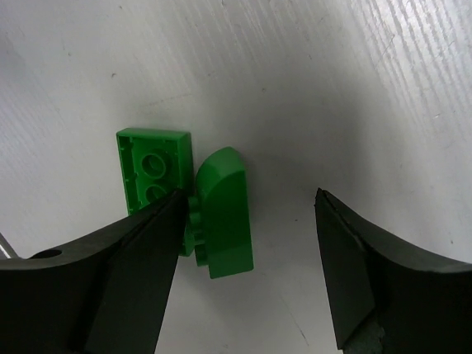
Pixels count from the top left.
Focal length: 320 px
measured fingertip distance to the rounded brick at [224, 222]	2.3 cm
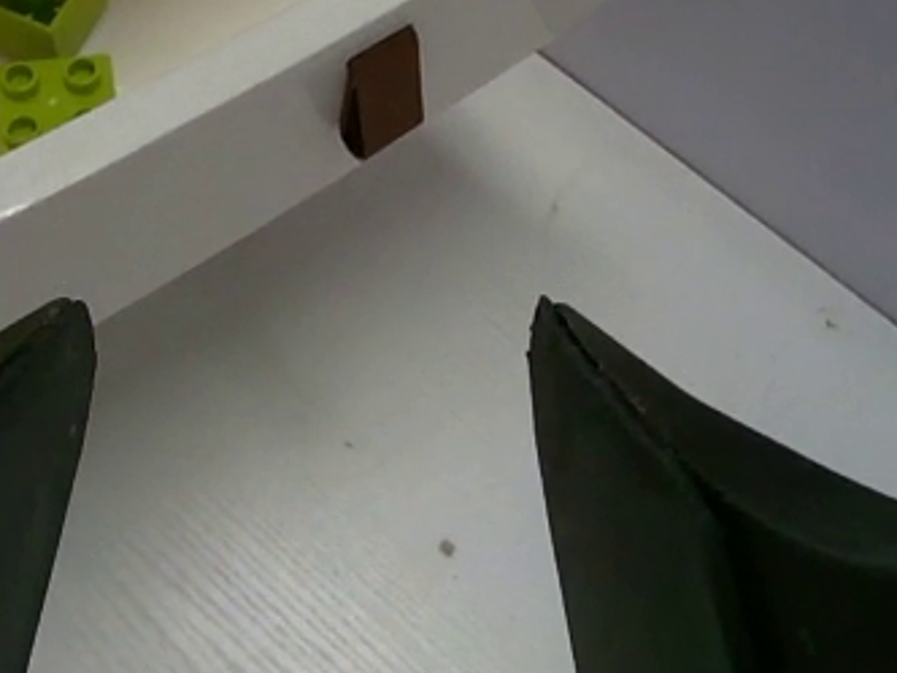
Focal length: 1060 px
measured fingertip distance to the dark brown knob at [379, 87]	12.6 cm
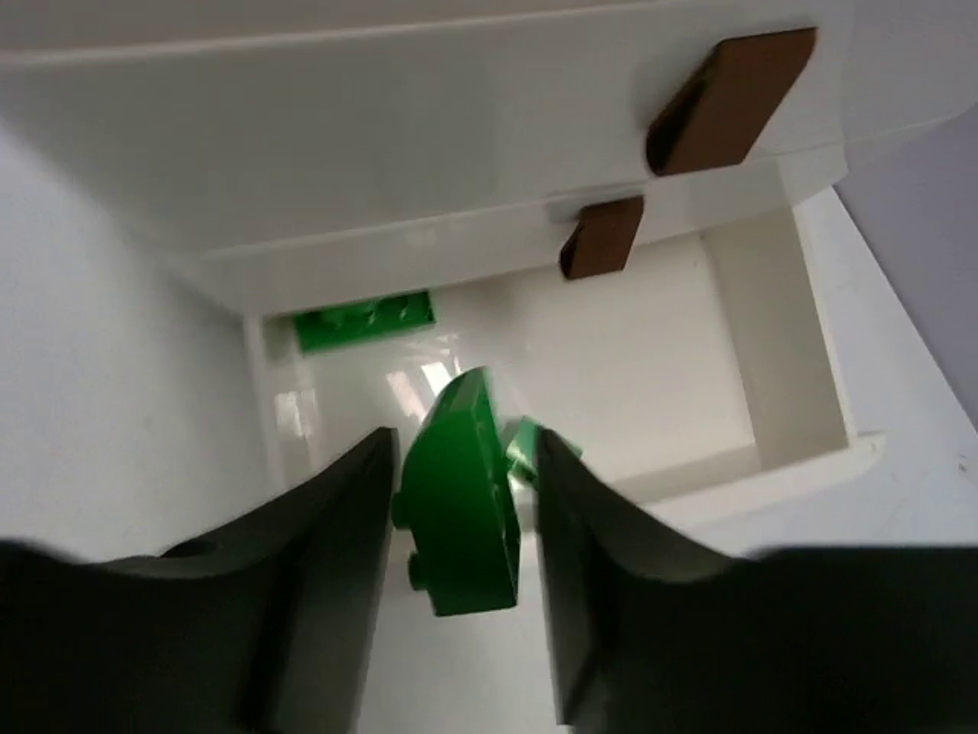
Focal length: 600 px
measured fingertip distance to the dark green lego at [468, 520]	2.3 cm
